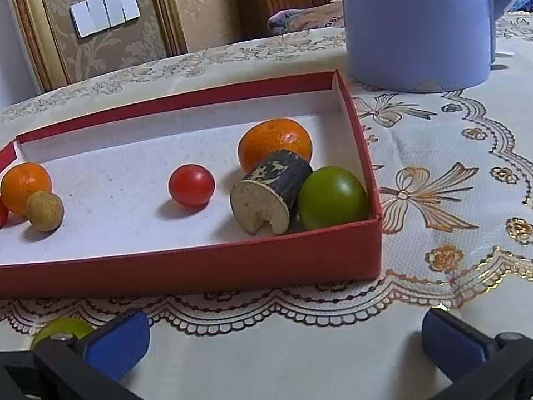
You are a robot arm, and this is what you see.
For the blue kettle at (422, 10) and the cherry tomato at (190, 186), whose distance to the camera is larger?
Answer:
The blue kettle.
Camera distance of the green fruit at (332, 198)?
Answer:
About 0.191 m.
So how far is the cherry tomato at (190, 186) from the blue kettle at (422, 10)?
Answer:
About 0.248 m.
Width of the cherry tomato at (190, 186) please.
Answer:
About 0.028 m.
